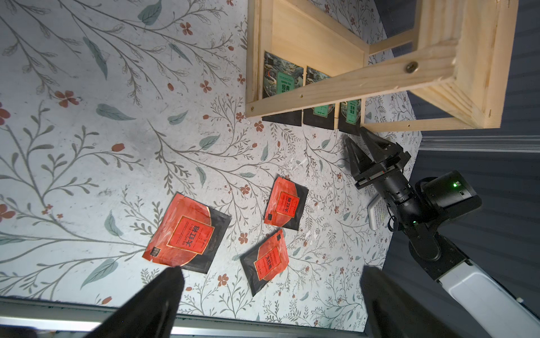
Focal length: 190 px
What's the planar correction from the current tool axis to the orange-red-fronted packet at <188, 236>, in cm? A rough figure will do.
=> Left 11 cm, down 10 cm
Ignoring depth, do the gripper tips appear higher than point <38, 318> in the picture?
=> Yes
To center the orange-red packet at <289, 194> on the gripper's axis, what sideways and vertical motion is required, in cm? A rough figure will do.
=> Right 4 cm, down 11 cm
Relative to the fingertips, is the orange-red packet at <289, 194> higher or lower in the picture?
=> Higher
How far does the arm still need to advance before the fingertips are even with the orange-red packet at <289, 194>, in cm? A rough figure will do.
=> Around 23 cm
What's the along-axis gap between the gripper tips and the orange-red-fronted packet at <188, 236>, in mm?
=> Around 120 mm
